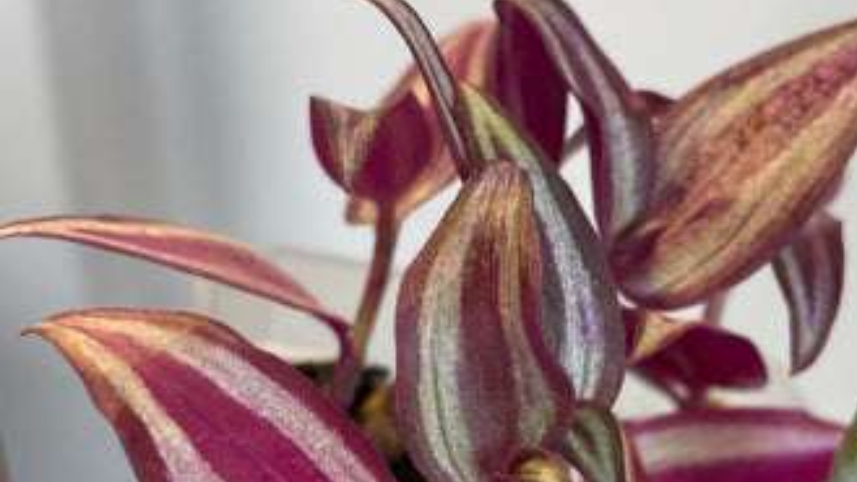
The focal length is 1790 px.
The leaf stem at column 376, row 280 is at a depth of 0.195 m.
